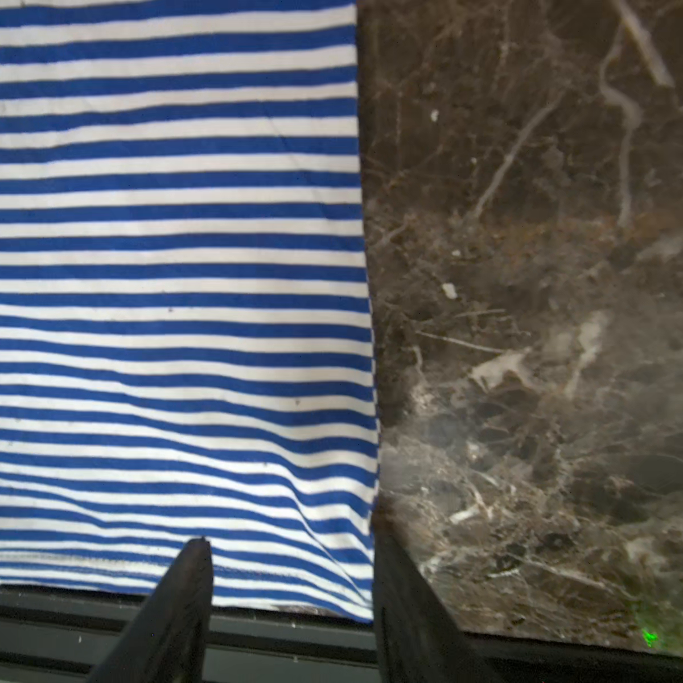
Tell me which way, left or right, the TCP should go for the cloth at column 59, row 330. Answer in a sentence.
Compared with the jaws, the cloth at column 59, row 330 is off to the left.
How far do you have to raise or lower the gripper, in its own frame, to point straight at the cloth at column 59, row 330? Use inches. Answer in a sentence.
The up/down offset of the cloth at column 59, row 330 from the tool axis, in gripper coordinates, is 1.0 in up.
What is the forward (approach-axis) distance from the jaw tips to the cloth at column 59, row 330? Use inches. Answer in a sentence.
The along-axis distance from the fingertips to the cloth at column 59, row 330 works out to 2.8 in.
